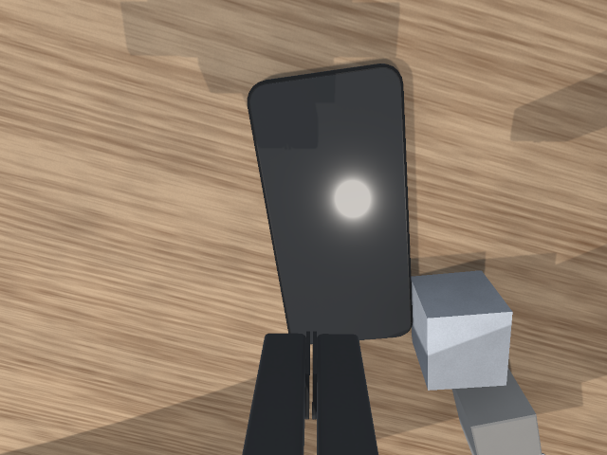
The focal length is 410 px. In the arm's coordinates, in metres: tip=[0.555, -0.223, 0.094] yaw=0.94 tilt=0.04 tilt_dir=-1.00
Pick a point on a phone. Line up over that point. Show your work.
Phone: at (337, 198)
Spot straight below the gripper: (315, 213)
Error right in the image ≈ 0.011 m
Error up in the image ≈ 0.008 m
Image right, in the arm's axes = (cos(yaw), sin(yaw)) = (cos(0.94), sin(0.94)) = (0.590, 0.808)
Image up, in the arm's axes = (-sin(yaw), cos(yaw)) = (-0.808, 0.590)
Move = error right × image right + error up × image up = 0.011 × (0.590, 0.808) + 0.008 × (-0.808, 0.590) = (0.000, 0.014) m
New position = tip + move = (0.555, -0.223) + (0.000, 0.014) = (0.555, -0.209) m
Distance to move = √(0.000² + 0.014²) = 0.014 m
Lined up before the move (within 0.02 m)? 0.014 < 0.02, so yes
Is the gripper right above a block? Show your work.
Block: at (460, 331)
Spot straight below the gripper: (315, 213)
Error right in the image ≈ 0.073 m
Error up in the image ≈ -0.049 m
Image right, in the arm's axes = (cos(yaw), sin(yaw)) = (cos(0.94), sin(0.94)) = (0.590, 0.808)
Image up, in the arm's axes = (-sin(yaw), cos(yaw)) = (-0.808, 0.590)
Move = error right × image right + error up × image up = 0.073 × (0.590, 0.808) + (-0.049) × (-0.808, 0.590) = (0.083, 0.030) m
New position = tip + move = (0.555, -0.223) + (0.083, 0.030) = (0.638, -0.193) m
Distance to move = √(0.083² + 0.030²) = 0.088 m
Lined up (within 0.02 m)? 0.088 ≥ 0.02, so no
